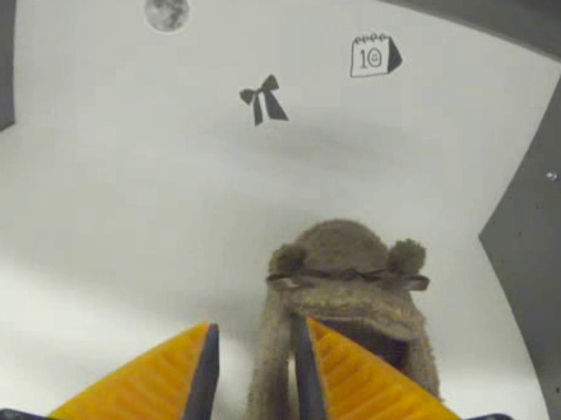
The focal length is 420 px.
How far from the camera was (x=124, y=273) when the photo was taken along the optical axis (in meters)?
0.24

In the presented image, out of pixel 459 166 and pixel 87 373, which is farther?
pixel 459 166

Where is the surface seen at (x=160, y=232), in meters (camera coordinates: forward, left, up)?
(0.288, 0.087, -0.020)

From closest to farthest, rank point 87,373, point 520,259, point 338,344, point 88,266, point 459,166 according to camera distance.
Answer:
point 338,344 < point 87,373 < point 88,266 < point 520,259 < point 459,166

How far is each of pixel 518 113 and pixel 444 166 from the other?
8.4cm

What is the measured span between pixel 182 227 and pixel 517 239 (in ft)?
0.89

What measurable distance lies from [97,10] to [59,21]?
0.140 feet

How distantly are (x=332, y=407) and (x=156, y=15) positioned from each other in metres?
0.32

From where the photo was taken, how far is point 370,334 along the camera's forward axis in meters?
0.15

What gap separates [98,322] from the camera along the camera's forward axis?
207 mm

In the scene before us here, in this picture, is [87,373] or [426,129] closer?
[87,373]

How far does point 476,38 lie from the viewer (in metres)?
0.26

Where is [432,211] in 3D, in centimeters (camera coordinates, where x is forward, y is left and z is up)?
(36.0, -14.1, -0.5)

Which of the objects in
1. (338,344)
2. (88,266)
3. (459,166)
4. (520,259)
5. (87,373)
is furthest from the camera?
(459,166)

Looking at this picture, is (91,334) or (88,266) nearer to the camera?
(91,334)

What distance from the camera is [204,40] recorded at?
292 mm

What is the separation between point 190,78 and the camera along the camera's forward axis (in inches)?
12.35

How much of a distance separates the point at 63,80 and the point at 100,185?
0.404ft

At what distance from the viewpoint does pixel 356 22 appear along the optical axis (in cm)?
27.0

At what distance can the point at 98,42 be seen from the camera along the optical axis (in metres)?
0.30

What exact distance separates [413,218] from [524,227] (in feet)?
0.35

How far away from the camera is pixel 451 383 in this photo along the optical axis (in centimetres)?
22.0

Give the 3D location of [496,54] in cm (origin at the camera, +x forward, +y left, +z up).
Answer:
(26.5, -17.2, 13.3)
